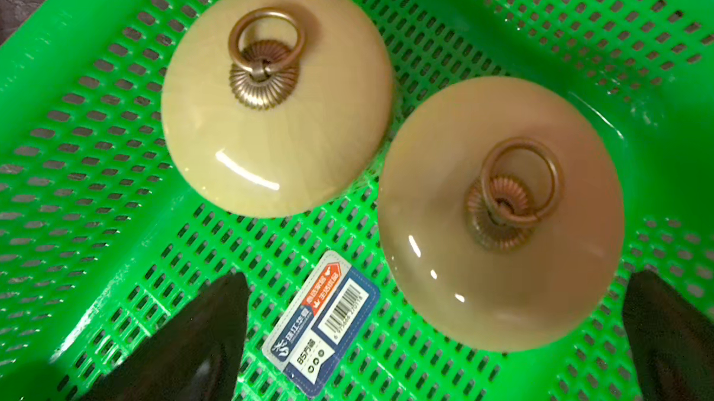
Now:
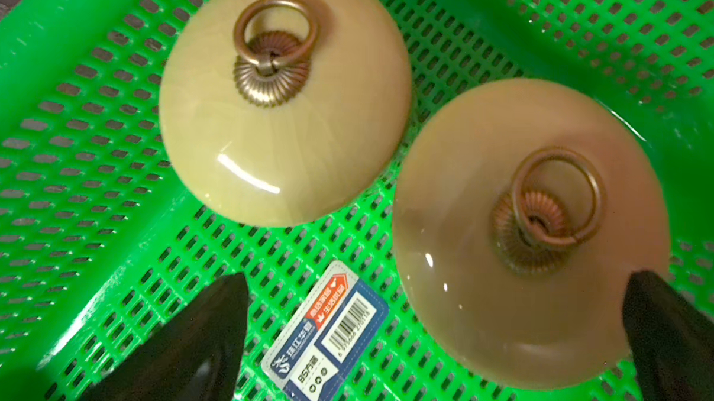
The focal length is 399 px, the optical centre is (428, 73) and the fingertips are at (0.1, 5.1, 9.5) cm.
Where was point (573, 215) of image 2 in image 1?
[535, 196]
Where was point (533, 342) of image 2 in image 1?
[506, 310]
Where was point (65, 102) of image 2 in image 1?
[71, 111]
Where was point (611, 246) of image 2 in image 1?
[569, 223]
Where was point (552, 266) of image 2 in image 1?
[517, 241]
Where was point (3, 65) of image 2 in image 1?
[13, 78]
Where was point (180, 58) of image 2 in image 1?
[178, 67]
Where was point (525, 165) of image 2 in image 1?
[492, 154]
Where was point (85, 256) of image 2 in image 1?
[91, 255]
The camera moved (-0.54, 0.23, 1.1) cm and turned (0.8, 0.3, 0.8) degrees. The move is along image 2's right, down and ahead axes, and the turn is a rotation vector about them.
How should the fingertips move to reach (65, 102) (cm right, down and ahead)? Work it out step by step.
In image 1: (71, 111)
Lens distortion: small, but non-square pixels can throw off triangulation
Estimated depth ≈ 14.4 cm
Right of the camera = (x − centre x) × depth ÷ focal length = (65 − 428) × 14.4 ÷ 399 = -13.1 cm
Down from the camera = (y − centre y) × depth ÷ focal length = (102 − 73) × 14.4 ÷ 399 = 1.0 cm
Offset = (right, down, depth) − fingertips = (-13.1, 1.0, 14.4) − (0.1, 5.1, 9.5) = (-13.2, -4.1, 4.9) cm
Between the fingers? no
